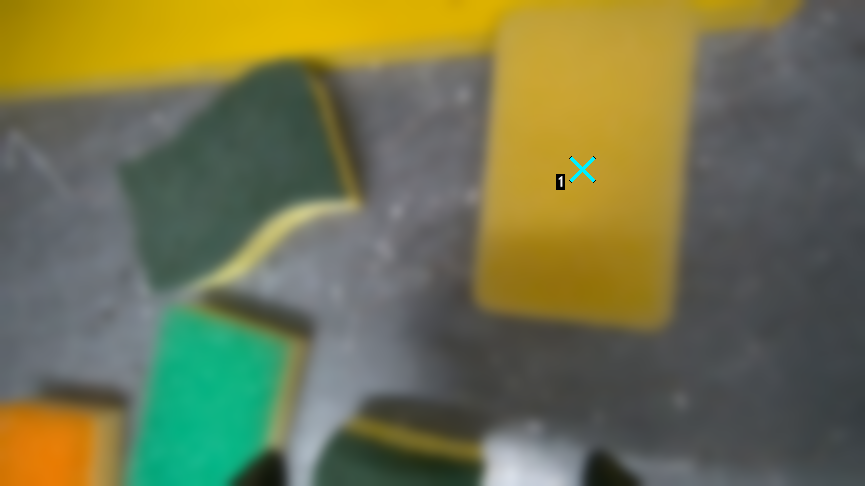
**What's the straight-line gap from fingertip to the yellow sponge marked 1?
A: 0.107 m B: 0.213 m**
A

